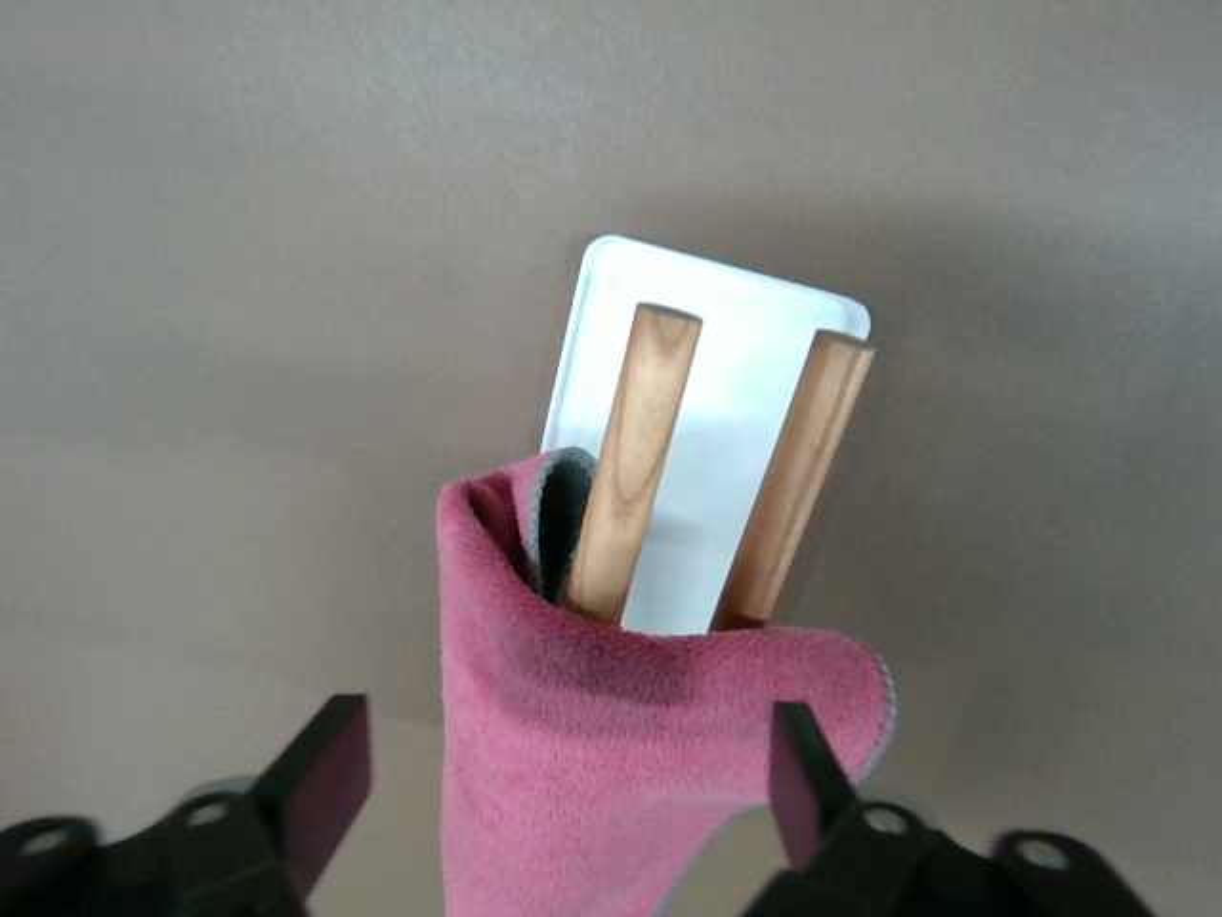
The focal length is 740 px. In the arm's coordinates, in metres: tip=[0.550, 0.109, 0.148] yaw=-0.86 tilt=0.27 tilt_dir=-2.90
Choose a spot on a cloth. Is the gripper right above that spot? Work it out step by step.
Cloth: pixel (604, 746)
Spot straight below the gripper: (573, 735)
Offset right in the picture ~ 0.007 m
Offset up in the picture ~ -0.004 m
Picture right, in the arm's axes = (cos(yaw), sin(yaw)) = (cos(-0.86), sin(-0.86)) = (0.652, -0.758)
Picture up, in the arm's axes = (-sin(yaw), cos(yaw)) = (0.758, 0.652)
Move = offset right * picture right + offset up * picture up = 0.007 * (0.652, -0.758) + (-0.004) * (0.758, 0.652) = (0.002, -0.008) m
New position = tip + move = (0.550, 0.109) + (0.002, -0.008) = (0.552, 0.101) m
Length of the move = sqrt(0.002**2 + (-0.008)**2) = 0.008 m
Lined up (within 0.02 m)? 0.008 < 0.02, so yes
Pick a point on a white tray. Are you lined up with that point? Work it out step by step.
White tray: pixel (760, 319)
Spot straight below the gripper: (573, 735)
Offset right in the picture ~ 0.048 m
Offset up in the picture ~ 0.074 m
Picture right, in the arm's axes = (cos(yaw), sin(yaw)) = (cos(-0.86), sin(-0.86)) = (0.652, -0.758)
Picture up, in the arm's axes = (-sin(yaw), cos(yaw)) = (0.758, 0.652)
Move = offset right * picture right + offset up * picture up = 0.048 * (0.652, -0.758) + 0.074 * (0.758, 0.652) = (0.087, 0.012) m
New position = tip + move = (0.550, 0.109) + (0.087, 0.012) = (0.637, 0.121) m
Length of the move = sqrt(0.087**2 + 0.012**2) = 0.088 m
Lined up (within 0.02 m)? 0.088 >= 0.02, so no
